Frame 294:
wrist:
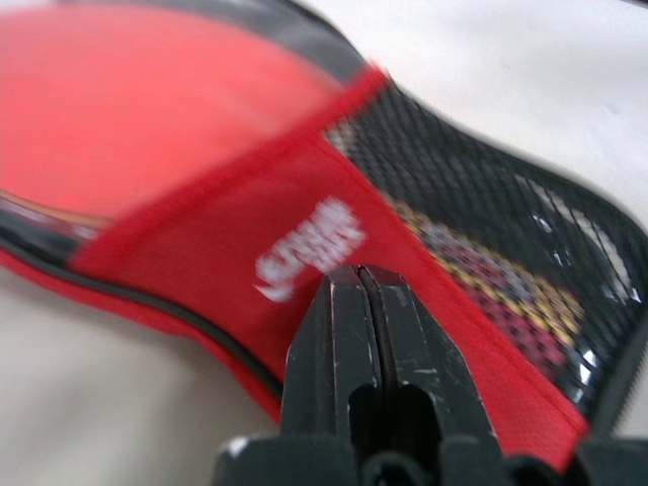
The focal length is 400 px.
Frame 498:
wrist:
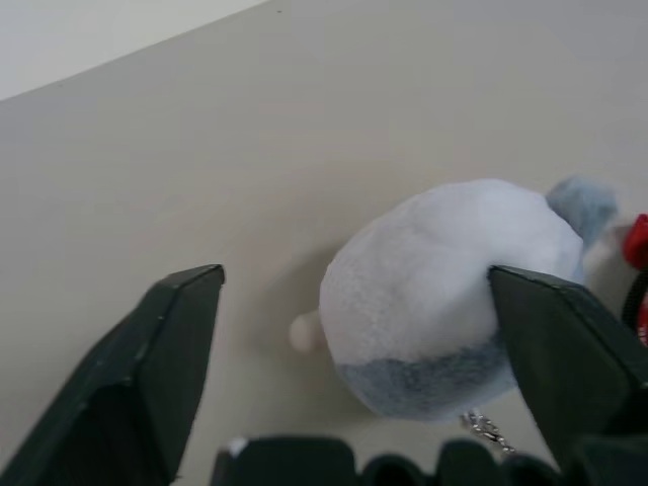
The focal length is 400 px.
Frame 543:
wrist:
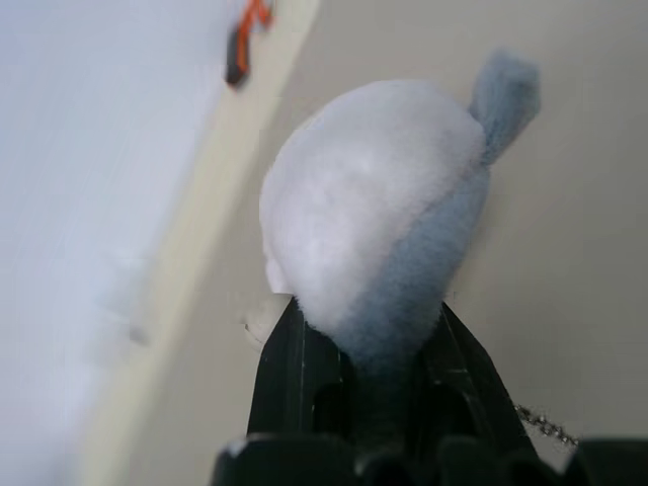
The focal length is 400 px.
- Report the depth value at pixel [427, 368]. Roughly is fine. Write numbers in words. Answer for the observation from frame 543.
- Sixty millimetres
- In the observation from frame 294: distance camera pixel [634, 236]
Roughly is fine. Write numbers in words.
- One hundred thirty-four millimetres
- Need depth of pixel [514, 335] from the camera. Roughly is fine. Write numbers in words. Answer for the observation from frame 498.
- Eighty-seven millimetres
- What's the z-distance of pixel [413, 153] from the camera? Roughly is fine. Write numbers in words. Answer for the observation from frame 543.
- Sixty-seven millimetres
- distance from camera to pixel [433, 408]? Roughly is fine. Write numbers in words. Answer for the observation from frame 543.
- Sixty millimetres
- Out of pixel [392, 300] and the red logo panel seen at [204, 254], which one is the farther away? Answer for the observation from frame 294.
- The red logo panel seen at [204, 254]
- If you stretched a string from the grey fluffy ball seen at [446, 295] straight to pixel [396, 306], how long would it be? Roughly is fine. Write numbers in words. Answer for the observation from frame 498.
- Twelve millimetres
